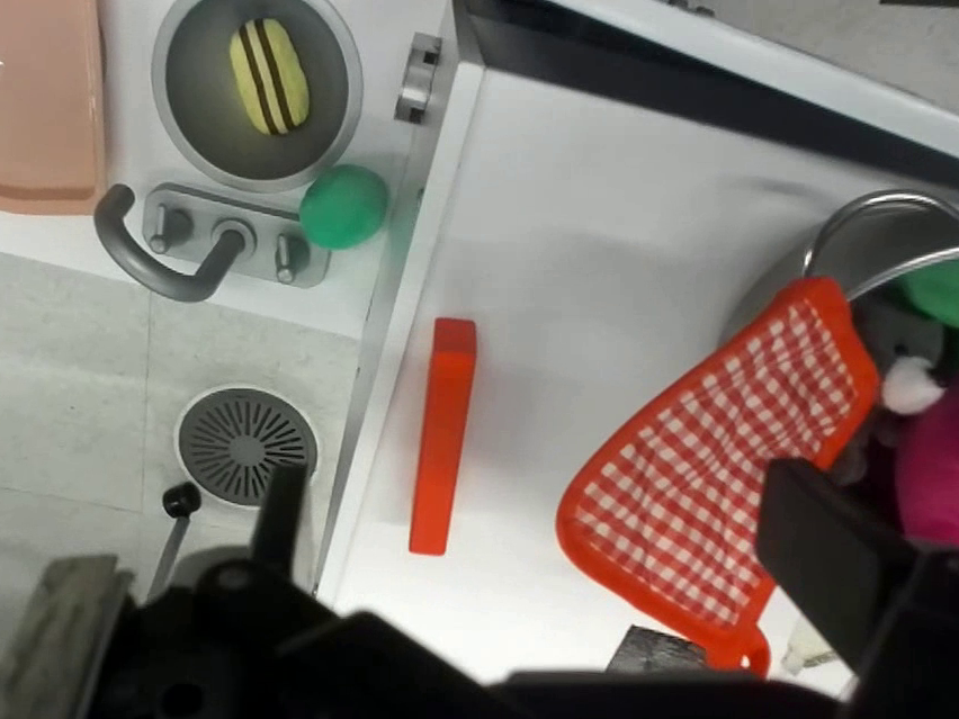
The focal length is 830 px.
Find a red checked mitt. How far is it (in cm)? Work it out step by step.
Location: (716, 450)
Edge pixels: (650, 616), (784, 289)
Size in pixels = √((784 - 650)² + (616 - 289)²) = 353 px
Physical size ≈ 10.3 cm
Depth = focal length · physical size / size in pixels = 830 · 10.3 / 353 = 24.2 cm
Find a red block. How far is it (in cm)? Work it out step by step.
Location: (444, 439)
Edge pixels: (429, 555), (458, 318)
Size in pixels = √((458 - 429)² + (555 - 318)²) = 239 px
Physical size ≈ 9.4 cm
Depth = focal length · physical size / size in pixels = 830 · 9.4 / 239 = 32.6 cm
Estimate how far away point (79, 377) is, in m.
1.33
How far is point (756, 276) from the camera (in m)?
0.30
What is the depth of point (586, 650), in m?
0.38
